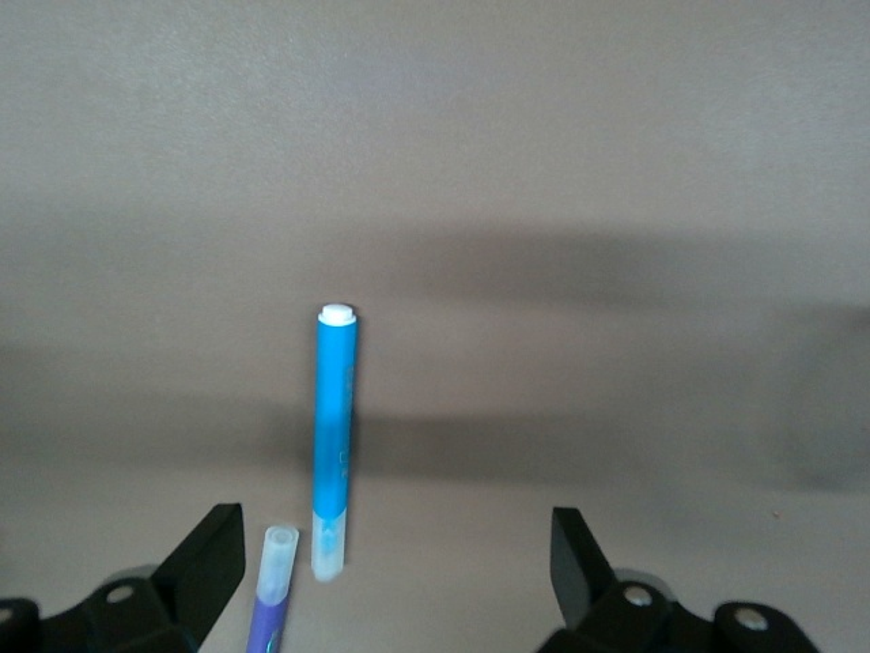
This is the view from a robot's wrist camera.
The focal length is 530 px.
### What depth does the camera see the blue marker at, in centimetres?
22

